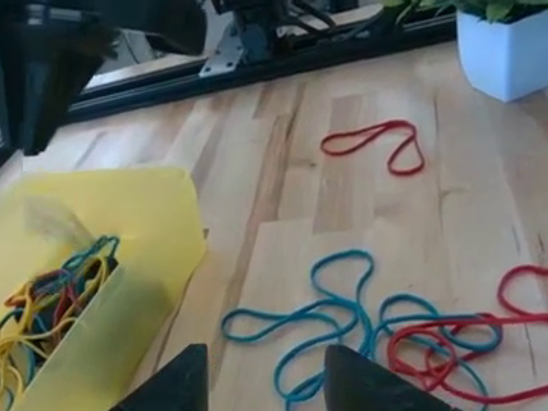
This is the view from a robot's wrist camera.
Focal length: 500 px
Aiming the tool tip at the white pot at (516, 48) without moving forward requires 21.1 cm right and 9.3 cm up.
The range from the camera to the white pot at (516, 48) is 37.0 cm.
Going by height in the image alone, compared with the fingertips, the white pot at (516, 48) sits higher.
